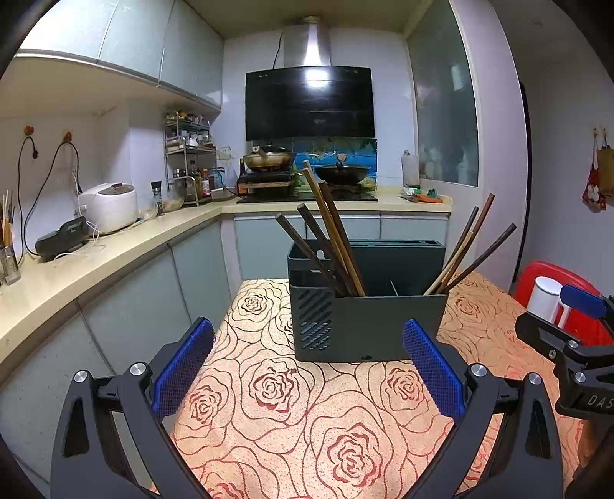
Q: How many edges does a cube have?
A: A cube has twelve edges.
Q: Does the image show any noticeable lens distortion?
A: Yes, the wide-angle lens makes straight edges near the borders of the image appear curved.
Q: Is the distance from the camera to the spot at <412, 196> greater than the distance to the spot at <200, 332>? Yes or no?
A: Yes
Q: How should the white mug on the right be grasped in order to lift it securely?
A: By its handle, keeping it upright.
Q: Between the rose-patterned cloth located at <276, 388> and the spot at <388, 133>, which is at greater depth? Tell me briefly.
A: That would be the spot at <388, 133>.
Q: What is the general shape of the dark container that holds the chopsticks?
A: It is an open-topped, roughly rectangular box.
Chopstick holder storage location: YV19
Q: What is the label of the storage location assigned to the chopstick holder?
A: YV19
